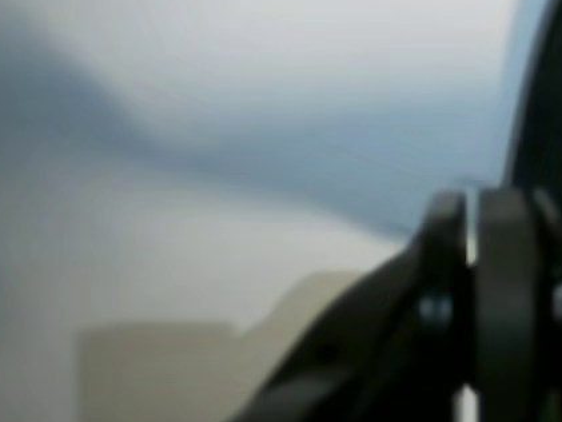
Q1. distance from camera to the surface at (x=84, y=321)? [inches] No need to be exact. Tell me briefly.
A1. Roughly 10 inches from the viewpoint.

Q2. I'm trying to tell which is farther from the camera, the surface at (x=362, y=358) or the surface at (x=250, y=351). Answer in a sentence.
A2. The surface at (x=250, y=351) is further away.

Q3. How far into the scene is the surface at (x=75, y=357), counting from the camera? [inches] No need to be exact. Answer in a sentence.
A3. I'd estimate 10 inches.

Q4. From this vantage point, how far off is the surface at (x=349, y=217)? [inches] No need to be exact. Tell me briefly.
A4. 9 inches, roughly.

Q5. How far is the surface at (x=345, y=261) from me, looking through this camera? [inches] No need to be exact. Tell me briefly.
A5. Roughly 9 inches from the viewpoint.

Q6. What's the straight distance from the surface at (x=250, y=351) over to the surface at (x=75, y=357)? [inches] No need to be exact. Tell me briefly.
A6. Looks like 2 inches.

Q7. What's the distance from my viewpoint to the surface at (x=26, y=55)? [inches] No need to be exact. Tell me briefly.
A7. 9 inches, roughly.

